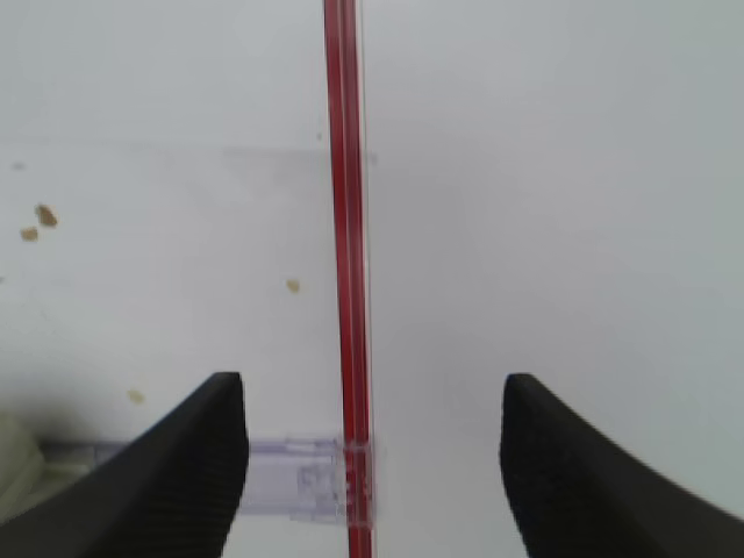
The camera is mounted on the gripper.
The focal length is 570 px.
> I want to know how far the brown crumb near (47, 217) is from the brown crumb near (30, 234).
10 millimeters.
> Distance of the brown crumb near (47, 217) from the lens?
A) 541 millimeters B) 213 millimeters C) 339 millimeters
B
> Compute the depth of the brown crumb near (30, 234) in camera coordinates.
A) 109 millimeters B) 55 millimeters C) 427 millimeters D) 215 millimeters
D
